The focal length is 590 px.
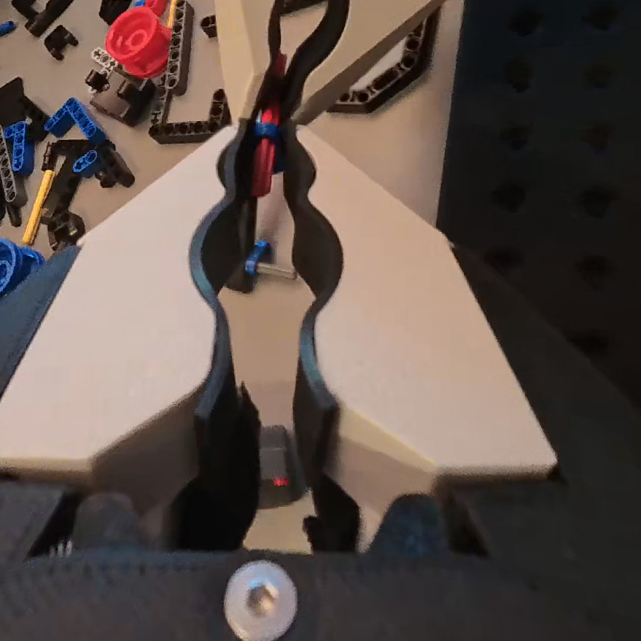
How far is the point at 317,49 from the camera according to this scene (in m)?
0.128

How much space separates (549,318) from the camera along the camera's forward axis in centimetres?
17.7

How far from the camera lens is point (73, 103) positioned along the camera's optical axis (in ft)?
0.919

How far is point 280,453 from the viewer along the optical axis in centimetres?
20.9

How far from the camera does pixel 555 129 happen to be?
184mm

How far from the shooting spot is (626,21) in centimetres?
18.2

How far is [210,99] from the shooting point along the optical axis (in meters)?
0.259

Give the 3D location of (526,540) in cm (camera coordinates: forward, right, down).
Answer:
(6.5, 1.9, 2.0)

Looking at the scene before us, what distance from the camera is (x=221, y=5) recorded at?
12.1 centimetres

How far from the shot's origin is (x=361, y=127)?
230 millimetres

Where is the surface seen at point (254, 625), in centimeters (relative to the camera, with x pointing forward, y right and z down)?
(5.9, -0.6, 2.6)
